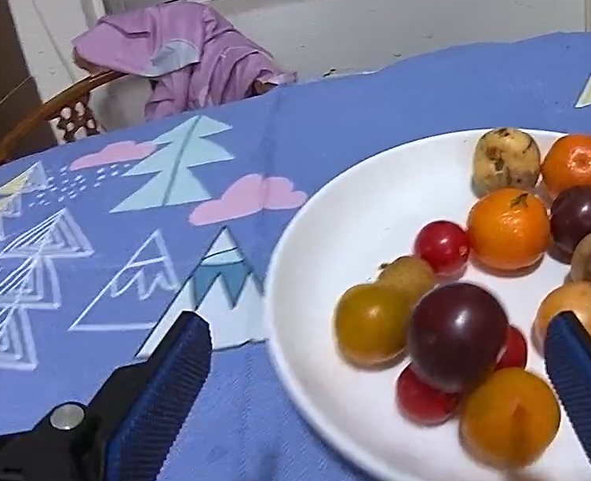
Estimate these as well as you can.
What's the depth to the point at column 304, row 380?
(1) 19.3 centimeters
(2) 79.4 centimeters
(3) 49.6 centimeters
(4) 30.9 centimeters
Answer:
1
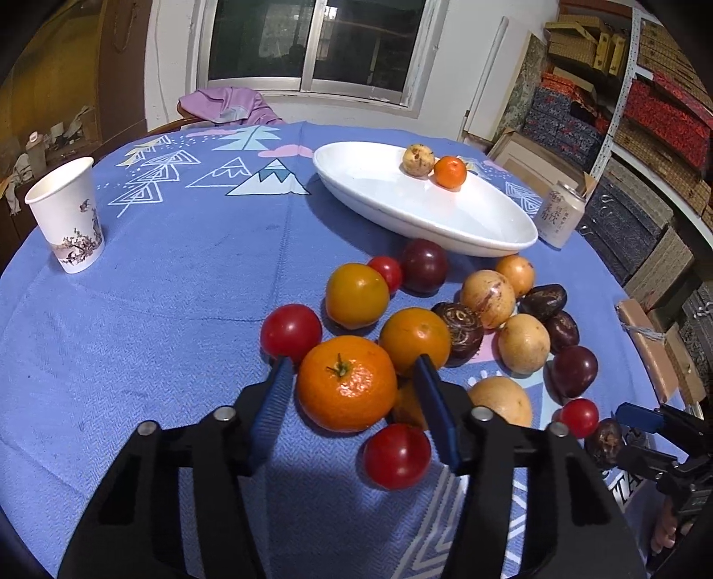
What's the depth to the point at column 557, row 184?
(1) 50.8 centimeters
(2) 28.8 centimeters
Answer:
2
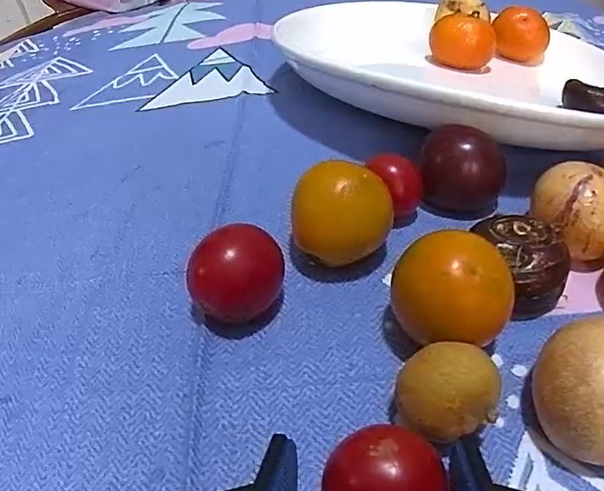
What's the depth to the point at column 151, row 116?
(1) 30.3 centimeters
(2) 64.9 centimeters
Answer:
1
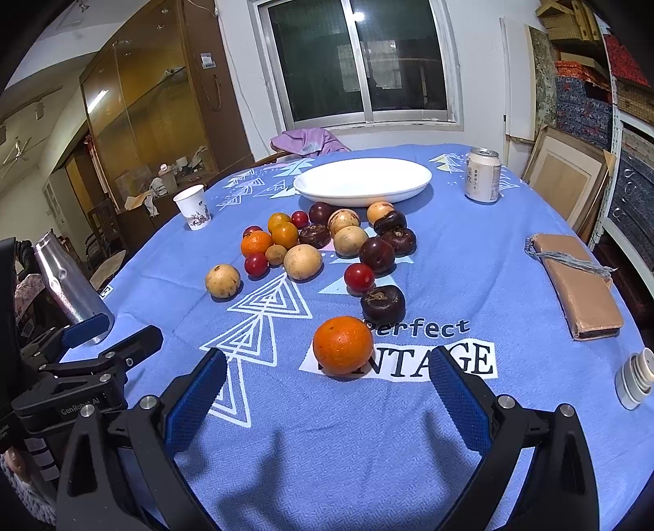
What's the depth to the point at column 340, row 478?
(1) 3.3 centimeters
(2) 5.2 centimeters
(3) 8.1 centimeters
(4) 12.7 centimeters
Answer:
4
